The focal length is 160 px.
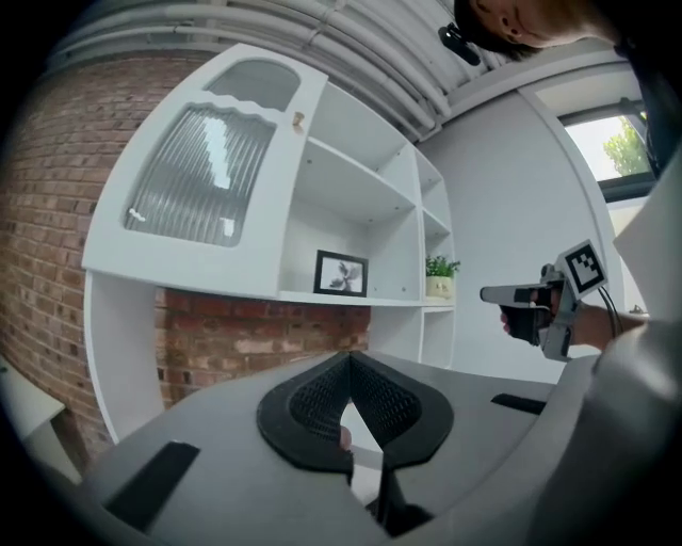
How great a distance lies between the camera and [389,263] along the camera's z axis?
0.557 m

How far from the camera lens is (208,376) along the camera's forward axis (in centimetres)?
36.6

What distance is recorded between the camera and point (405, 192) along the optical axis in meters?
0.533

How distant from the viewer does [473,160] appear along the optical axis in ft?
2.610

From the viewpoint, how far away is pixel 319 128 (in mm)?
498

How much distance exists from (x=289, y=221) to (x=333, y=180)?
0.606 ft

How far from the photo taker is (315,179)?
40.6 centimetres

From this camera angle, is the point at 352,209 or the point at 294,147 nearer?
the point at 294,147

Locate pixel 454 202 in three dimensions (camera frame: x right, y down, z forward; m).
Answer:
(0.761, -0.473, 0.926)

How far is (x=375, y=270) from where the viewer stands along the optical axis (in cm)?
61.2

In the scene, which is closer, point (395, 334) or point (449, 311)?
point (395, 334)

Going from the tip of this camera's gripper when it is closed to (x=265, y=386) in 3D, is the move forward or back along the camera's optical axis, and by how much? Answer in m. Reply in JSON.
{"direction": "back", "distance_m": 0.046}

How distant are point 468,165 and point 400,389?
1.386 meters

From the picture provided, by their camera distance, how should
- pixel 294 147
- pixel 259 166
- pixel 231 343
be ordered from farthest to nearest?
pixel 231 343, pixel 294 147, pixel 259 166

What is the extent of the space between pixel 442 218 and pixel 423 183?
22.4cm

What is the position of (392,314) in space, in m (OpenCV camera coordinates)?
(0.170, 0.148, 0.530)

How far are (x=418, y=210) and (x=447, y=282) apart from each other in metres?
0.285

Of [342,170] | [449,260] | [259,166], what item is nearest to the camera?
[259,166]

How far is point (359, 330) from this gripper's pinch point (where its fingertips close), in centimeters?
61.3

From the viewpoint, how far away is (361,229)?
65.4 cm

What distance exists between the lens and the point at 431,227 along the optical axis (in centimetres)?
62.4

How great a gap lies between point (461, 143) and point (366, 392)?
61.89 inches

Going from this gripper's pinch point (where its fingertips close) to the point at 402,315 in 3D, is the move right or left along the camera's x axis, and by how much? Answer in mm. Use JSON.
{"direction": "right", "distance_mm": 185}

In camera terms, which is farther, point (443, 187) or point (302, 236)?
point (443, 187)

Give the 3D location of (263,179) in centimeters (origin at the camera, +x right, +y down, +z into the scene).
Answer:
(-12.1, -14.0, 21.2)

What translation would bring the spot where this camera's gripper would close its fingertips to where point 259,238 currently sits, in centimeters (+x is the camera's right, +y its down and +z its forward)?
(-12.4, -9.9, 9.6)

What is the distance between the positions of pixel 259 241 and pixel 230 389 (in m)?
0.188
